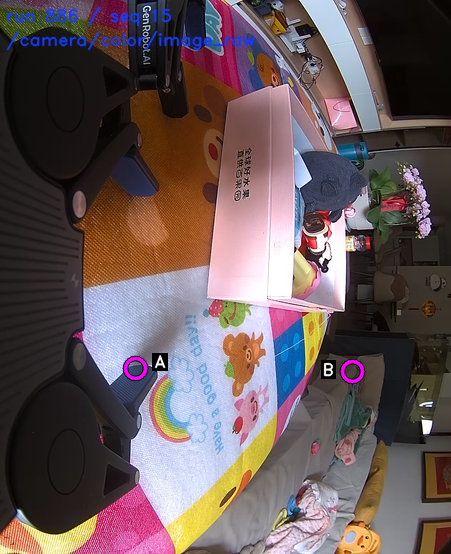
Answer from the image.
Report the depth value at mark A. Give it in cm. The depth is 12.3 centimetres.
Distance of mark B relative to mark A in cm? ~169.1 centimetres
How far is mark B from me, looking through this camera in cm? Close to 143.2 centimetres.
